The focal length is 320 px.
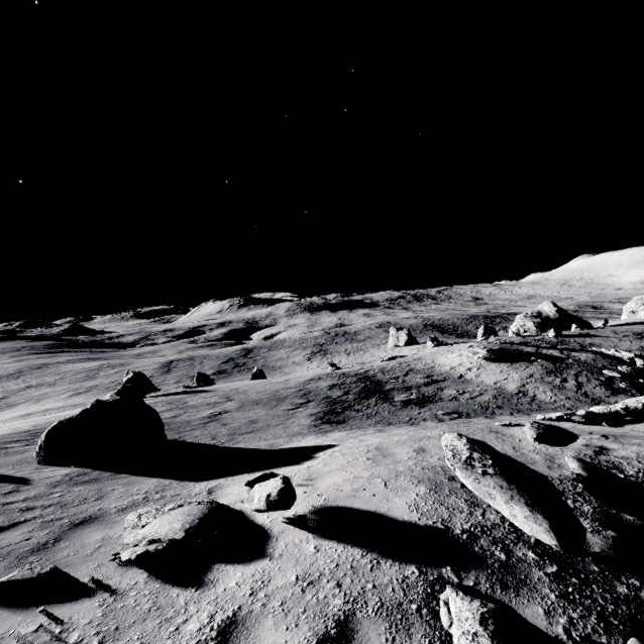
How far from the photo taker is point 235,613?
3341 mm

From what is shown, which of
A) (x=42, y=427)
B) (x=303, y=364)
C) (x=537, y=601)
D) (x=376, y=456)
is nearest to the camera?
(x=537, y=601)

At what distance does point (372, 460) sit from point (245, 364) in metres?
64.6

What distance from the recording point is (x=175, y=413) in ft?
57.1

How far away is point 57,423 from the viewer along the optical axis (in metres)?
9.30

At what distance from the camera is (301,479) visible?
22.3 ft

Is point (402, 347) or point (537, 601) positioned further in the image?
point (402, 347)

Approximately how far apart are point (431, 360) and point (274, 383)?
57.9ft

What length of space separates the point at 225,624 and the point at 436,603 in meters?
2.12

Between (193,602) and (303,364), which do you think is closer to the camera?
(193,602)

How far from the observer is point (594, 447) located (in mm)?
7570

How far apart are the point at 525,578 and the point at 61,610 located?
5002mm

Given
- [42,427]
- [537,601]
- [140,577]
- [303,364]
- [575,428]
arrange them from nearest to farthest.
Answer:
[537,601] < [140,577] < [575,428] < [42,427] < [303,364]

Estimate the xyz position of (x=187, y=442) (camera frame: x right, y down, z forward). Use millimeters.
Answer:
(-4896, 4416, 11721)

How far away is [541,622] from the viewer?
9.55 ft

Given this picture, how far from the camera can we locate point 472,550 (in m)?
3.99

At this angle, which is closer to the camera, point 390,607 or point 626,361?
point 390,607

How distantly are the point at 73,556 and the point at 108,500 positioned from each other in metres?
2.16

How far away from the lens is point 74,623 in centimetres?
329

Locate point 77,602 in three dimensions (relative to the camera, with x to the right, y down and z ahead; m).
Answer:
(-2.73, 3.14, 3.60)

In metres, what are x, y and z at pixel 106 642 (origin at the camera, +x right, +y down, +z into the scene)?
(-2.05, 3.05, 3.06)

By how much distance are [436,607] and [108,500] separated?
6.38m

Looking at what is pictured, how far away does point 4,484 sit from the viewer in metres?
7.23
